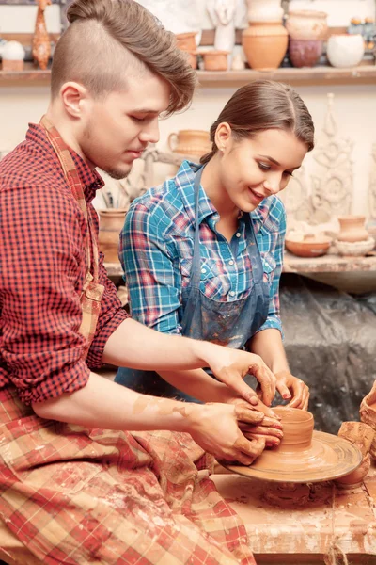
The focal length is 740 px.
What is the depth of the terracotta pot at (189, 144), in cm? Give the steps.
Opposite edges: (167, 142), (211, 145)
Actual size: about 35.8 cm
Apparent size = sqrt((211 - 167)^2 + (145 - 142)^2) = 44 px
Distance = focal length * actual size / apparent size = 740 * 35.8 / 44 = 602.1 cm
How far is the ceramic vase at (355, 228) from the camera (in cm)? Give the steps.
Opposite edges: (337, 235), (369, 235)
Actual size: about 22.7 cm
Apparent size = 369 - 337 = 32 px
Distance = focal length * actual size / apparent size = 740 * 22.7 / 32 = 524.9 cm
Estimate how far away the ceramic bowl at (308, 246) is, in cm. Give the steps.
Opposite edges: (285, 246), (330, 246)
Actual size: about 32.8 cm
Apparent size = 330 - 285 = 45 px
Distance = focal length * actual size / apparent size = 740 * 32.8 / 45 = 539.4 cm
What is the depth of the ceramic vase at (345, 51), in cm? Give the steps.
Opposite edges: (326, 51), (364, 51)
Actual size: about 30.5 cm
Apparent size = 364 - 326 = 38 px
Distance = focal length * actual size / apparent size = 740 * 30.5 / 38 = 593.9 cm
